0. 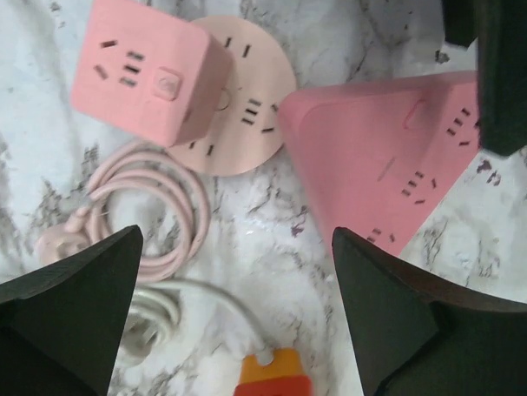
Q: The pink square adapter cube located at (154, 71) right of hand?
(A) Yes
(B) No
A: B
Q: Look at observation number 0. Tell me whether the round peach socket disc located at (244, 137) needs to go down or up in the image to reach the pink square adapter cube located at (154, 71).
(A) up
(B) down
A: A
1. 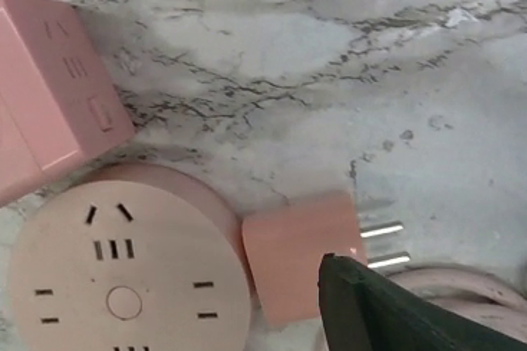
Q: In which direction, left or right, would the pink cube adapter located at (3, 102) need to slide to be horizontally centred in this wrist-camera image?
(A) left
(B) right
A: B
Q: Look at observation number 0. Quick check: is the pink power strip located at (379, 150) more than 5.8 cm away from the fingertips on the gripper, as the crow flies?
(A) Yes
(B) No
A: A
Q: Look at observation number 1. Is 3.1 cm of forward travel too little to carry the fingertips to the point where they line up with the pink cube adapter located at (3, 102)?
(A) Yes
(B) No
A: A
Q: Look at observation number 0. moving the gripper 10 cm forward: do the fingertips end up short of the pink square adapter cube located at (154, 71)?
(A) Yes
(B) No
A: B
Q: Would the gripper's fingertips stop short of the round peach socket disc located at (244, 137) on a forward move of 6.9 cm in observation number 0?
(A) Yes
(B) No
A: A
